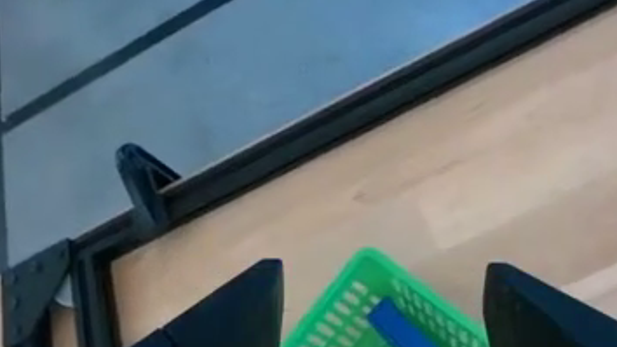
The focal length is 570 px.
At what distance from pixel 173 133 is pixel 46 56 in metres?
0.721

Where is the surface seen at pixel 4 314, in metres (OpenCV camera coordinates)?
(-0.212, 0.099, 0.397)

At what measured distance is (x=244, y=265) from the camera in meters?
0.373

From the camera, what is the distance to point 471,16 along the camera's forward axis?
141.7 centimetres

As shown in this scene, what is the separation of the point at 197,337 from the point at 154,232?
1.071ft

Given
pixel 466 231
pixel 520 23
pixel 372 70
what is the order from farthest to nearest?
pixel 372 70 > pixel 520 23 > pixel 466 231

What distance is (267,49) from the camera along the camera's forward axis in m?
1.626

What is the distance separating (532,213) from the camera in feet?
1.044

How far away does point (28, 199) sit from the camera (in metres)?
1.722

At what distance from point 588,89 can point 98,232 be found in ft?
1.114

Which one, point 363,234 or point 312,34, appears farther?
point 312,34

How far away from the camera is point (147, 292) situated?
392 millimetres

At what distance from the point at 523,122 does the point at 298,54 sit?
50.28 inches

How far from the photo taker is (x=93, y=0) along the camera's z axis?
205.2cm

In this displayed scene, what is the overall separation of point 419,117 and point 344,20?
1.258 meters

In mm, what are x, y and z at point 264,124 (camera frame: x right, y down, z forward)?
(-117, -128, 1509)

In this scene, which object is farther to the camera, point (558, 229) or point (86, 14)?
point (86, 14)

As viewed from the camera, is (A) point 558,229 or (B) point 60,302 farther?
(B) point 60,302

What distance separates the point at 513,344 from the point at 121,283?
0.359 meters

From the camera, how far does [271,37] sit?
164.1cm

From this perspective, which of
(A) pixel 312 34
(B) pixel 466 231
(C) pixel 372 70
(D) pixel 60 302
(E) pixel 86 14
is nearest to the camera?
(B) pixel 466 231

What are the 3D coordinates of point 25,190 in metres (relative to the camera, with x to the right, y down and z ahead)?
(-0.864, 0.054, 1.748)

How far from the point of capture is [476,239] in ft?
1.062
